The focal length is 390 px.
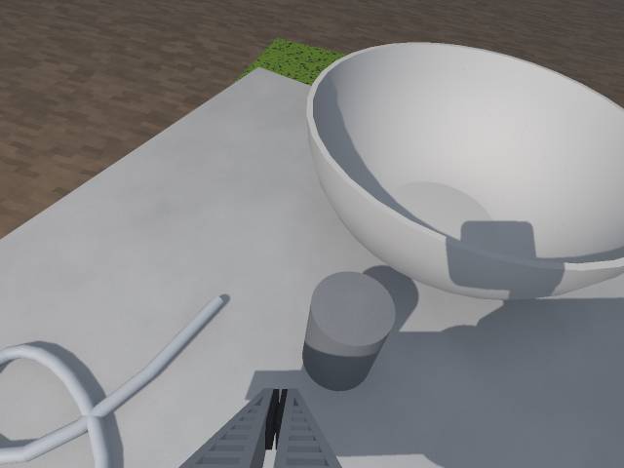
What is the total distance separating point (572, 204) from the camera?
0.230 meters

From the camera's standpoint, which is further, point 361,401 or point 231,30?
point 231,30

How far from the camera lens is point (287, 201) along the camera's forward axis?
0.252m

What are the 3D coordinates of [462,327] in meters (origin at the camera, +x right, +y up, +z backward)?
(0.078, -0.048, -0.203)

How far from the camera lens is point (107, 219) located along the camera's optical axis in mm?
229

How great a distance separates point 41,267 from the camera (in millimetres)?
204

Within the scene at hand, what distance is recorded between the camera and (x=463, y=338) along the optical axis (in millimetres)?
199

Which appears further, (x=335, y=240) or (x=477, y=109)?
(x=477, y=109)

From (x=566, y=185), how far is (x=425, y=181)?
0.083 metres

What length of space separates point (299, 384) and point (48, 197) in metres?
1.272

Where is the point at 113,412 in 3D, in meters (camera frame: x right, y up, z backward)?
(-0.082, -0.074, -0.162)

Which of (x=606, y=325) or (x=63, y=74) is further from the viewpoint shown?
(x=63, y=74)

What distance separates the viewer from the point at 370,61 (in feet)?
0.796

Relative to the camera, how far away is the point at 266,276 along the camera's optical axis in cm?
21.3

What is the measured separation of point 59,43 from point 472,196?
2.140 metres

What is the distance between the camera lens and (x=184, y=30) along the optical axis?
1.984 metres

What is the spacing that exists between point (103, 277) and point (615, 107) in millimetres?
292
